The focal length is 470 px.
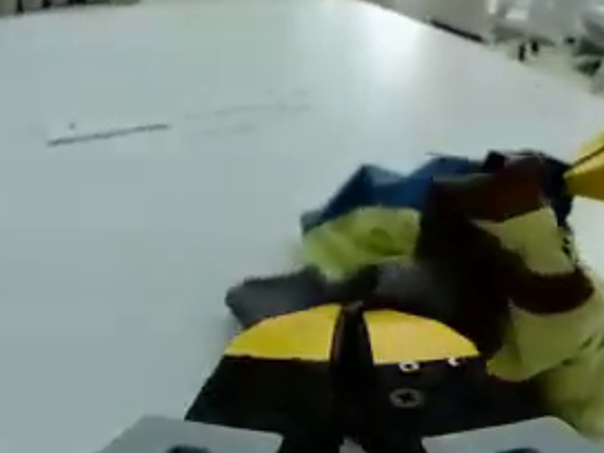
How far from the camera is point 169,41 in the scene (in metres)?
0.682

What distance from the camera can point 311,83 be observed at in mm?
570

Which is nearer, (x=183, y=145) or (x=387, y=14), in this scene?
(x=183, y=145)

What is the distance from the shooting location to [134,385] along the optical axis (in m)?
0.221

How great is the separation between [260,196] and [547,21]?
3484mm

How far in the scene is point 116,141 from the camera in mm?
417

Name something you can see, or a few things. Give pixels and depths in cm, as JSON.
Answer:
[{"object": "garment", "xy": [516, 265], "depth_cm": 16.9}]

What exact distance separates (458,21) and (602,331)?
10.995 feet

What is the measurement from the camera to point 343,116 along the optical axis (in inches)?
19.57

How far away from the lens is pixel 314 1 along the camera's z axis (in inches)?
40.50

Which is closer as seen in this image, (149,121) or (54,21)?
(149,121)

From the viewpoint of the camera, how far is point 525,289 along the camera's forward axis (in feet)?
0.556

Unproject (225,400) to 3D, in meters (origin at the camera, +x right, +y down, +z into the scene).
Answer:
(-0.014, 0.032, 0.081)

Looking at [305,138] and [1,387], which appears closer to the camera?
[1,387]

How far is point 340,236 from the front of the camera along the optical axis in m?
0.268

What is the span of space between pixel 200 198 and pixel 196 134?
10.7 centimetres

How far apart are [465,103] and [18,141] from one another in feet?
1.685

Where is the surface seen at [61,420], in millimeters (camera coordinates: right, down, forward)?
(-117, 102, 196)
